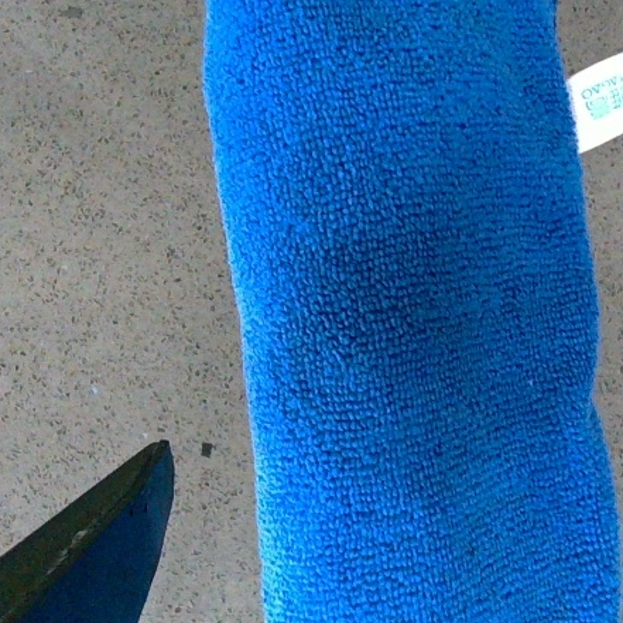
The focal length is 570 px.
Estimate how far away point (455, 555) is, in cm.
12.6
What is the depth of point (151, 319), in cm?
29.2
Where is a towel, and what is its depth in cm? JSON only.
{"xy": [399, 175], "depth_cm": 12.3}
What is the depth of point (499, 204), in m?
0.137
